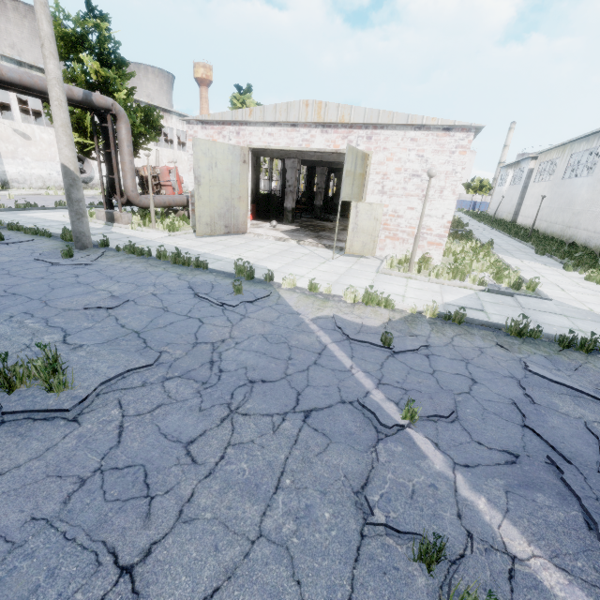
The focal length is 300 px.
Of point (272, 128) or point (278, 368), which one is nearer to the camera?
point (278, 368)

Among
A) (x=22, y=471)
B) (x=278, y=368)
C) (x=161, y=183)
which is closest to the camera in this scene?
(x=22, y=471)

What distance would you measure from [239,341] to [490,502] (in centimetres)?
389

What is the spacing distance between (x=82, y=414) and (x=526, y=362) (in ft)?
22.3

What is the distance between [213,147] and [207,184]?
1.47 metres

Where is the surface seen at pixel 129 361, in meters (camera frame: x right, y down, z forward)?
(-2.46, 0.89, 4.33)

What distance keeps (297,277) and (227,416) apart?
5.87m

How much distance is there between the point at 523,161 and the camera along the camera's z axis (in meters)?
39.0

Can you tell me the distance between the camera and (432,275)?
1030 centimetres

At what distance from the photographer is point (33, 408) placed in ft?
10.8

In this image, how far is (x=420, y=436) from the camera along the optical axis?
3.49m

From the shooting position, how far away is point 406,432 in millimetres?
3492

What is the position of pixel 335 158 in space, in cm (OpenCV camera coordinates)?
(208, -834, 1773)

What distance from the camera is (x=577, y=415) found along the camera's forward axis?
4059 millimetres

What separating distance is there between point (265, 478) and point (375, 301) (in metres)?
5.20

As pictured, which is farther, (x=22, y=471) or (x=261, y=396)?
(x=261, y=396)

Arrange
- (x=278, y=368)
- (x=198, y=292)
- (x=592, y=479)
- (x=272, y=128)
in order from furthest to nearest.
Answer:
(x=272, y=128), (x=198, y=292), (x=278, y=368), (x=592, y=479)

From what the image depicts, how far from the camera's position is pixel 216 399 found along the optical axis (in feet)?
12.5

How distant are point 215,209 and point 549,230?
1153 inches

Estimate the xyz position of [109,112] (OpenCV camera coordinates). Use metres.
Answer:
(-8.26, -8.10, 12.99)

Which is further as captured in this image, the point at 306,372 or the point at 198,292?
the point at 198,292

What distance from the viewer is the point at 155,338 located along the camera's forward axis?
505cm

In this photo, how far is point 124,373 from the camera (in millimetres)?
4082
